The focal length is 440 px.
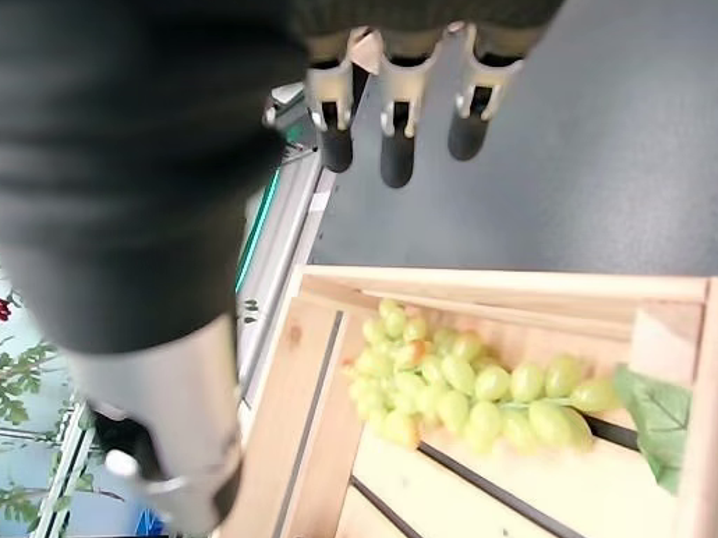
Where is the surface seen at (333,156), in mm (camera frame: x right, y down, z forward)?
(-10, -45, 177)

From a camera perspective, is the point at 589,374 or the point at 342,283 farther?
the point at 342,283

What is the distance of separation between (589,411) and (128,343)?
0.855 feet

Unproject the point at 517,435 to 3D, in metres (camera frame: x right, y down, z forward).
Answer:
(0.094, 0.099, 0.267)

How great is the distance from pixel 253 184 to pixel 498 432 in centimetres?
26.5

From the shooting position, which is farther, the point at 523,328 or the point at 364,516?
the point at 364,516

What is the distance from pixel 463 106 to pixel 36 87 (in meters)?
0.132

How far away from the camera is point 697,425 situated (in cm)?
11.1

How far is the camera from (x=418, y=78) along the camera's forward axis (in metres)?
0.146

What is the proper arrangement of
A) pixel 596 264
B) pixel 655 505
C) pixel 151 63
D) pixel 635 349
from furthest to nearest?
pixel 596 264, pixel 655 505, pixel 635 349, pixel 151 63

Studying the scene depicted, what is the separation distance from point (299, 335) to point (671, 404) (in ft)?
0.896

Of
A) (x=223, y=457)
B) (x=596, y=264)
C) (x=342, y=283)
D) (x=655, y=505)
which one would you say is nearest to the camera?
(x=223, y=457)

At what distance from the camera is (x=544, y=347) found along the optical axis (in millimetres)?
290

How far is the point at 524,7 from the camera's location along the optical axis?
0.242ft

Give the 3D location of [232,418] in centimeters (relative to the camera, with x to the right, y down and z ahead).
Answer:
(-2.7, 3.2, 9.4)

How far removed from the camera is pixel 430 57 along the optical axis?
0.136 meters

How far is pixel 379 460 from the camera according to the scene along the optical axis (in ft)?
1.351

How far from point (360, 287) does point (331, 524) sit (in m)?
0.241

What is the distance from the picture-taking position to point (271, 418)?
392 mm

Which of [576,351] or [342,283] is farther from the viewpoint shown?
[342,283]

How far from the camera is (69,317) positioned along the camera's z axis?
0.064 meters

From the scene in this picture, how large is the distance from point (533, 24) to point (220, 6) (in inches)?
2.24

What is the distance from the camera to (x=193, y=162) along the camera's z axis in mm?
57
